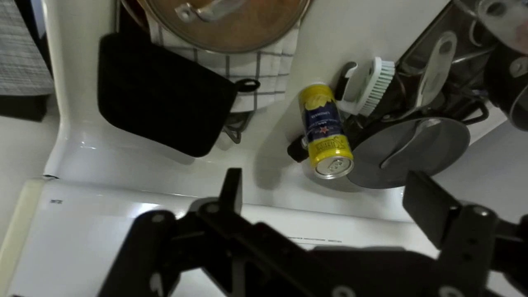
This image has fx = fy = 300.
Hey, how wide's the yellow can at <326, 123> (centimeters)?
Approximately 5.9 centimeters.
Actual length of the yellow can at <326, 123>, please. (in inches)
I'd put the yellow can at <326, 123> at 5.9 inches.
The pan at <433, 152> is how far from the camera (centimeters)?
About 55.5 centimeters.
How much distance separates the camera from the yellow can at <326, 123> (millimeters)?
The yellow can at <326, 123> sits about 420 millimeters away.
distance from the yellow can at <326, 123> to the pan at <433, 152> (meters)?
Around 0.264 meters.
